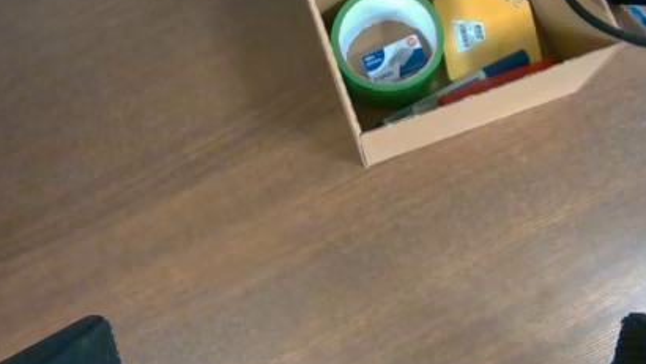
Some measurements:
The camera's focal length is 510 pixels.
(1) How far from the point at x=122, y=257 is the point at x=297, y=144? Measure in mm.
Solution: 175 millimetres.
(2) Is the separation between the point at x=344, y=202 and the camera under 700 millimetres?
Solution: Yes.
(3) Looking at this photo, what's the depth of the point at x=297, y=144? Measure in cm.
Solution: 44.3 centimetres.
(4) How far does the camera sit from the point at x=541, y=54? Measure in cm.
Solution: 40.9 centimetres.
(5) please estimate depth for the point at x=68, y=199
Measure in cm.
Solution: 46.7 centimetres.
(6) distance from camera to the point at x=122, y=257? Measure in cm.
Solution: 45.0 centimetres.
